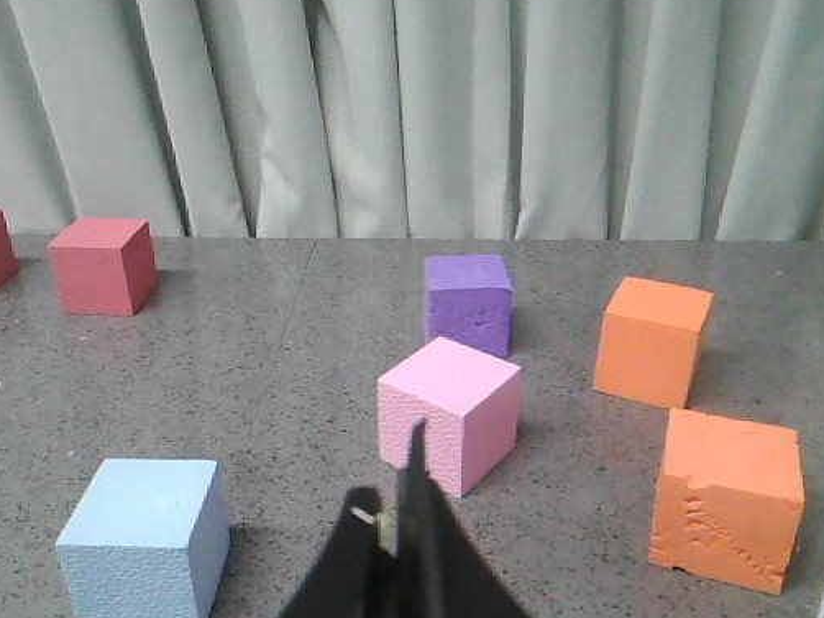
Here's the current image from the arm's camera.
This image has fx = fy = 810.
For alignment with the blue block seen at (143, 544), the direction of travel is left.
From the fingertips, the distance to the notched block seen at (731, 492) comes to 317 mm.
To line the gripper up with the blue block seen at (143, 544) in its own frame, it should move 109 mm left and 146 mm down.
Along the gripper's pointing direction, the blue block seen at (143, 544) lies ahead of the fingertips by 204 mm.
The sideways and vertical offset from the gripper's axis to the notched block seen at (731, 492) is 161 mm right and 138 mm down.
